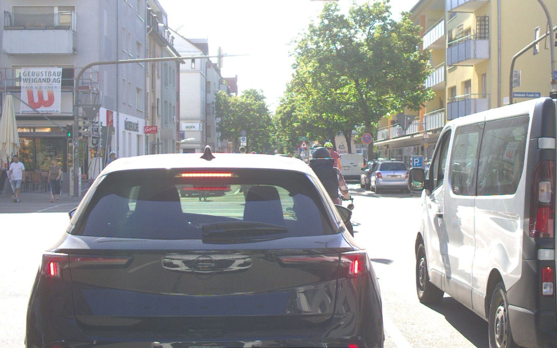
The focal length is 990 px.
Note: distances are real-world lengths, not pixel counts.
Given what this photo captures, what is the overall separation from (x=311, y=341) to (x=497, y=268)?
305cm

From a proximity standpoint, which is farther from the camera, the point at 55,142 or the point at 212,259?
the point at 55,142

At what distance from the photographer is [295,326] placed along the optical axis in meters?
4.57

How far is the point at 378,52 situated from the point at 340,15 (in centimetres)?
481

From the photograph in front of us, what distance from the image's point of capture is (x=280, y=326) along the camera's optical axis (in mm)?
4549

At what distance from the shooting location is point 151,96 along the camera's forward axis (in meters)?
62.4

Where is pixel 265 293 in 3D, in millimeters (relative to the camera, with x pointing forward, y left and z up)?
(4520, 48, -554)

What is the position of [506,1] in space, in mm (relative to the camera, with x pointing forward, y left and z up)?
(46835, -10808, 7914)

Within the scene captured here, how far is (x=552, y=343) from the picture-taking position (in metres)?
6.21

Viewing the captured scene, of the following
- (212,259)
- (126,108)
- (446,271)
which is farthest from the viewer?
(126,108)

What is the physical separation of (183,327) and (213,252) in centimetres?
37

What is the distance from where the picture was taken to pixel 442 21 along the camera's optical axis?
68.1 metres

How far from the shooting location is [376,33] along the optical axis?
57.2m

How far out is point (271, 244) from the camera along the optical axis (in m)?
4.66

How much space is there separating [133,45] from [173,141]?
2236 centimetres

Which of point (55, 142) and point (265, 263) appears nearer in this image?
point (265, 263)

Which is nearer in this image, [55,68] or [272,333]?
[272,333]

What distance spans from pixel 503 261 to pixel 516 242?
366mm

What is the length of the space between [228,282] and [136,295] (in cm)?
43

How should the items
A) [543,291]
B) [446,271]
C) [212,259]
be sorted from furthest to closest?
[446,271]
[543,291]
[212,259]

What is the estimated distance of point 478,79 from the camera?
53.2 metres

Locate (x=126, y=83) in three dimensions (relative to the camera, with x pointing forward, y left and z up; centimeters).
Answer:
(5179, 781, 453)

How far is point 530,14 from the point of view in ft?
154
